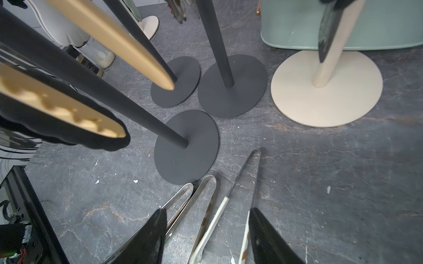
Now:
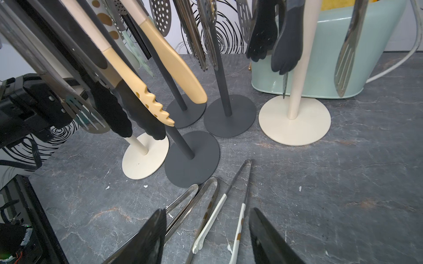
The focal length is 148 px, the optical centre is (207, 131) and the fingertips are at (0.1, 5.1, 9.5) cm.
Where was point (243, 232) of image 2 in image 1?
[248, 248]
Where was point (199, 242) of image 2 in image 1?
[198, 252]
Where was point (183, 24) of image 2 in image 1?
out of view
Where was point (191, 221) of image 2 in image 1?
[187, 225]
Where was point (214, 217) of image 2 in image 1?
[215, 224]
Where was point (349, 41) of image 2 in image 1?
out of view
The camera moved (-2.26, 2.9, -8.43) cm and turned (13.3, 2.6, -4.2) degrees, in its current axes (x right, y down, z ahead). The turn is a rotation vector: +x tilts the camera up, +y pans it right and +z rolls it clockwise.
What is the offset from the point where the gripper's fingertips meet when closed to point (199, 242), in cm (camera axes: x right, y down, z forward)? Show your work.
Match in image 1: (198, 252)
Lens distortion: small
With the camera's turn undone = (198, 252) rotated by (-13.3, -2.6, 4.2) degrees = (175, 324)
Parallax in y = 324 - 242 = 82 px
Pixels from centre = 324 - 131 = 193 px
Depth = (focal length * move down - pixels from centre * move ahead) / parallax = (148 * 2.9 - 193 * (-8.43)) / 82 = (429.2 - (-1626.99)) / 82 = 2056.19 / 82 = 25.1 cm
Right of the camera ~ -1.3 cm
Down from the camera ~ 17.6 cm
Offset = (right, down, depth) - fingertips = (-1.3, 17.6, 25.1) - (0.1, 5.1, 9.5) = (-1.4, 12.5, 15.6) cm
If I closed now, would that point be between the fingertips? no
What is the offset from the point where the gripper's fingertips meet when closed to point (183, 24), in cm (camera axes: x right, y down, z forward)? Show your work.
Match in image 1: out of view, so can't triangulate
Depth by eye ~ 20.3 cm
Right of the camera ~ -3.3 cm
Down from the camera ~ -13.7 cm
Offset = (right, down, depth) - fingertips = (-3.3, -13.7, 20.3) - (0.1, 5.1, 9.5) = (-3.4, -18.8, 10.8) cm
If I closed now, would that point be between the fingertips? no
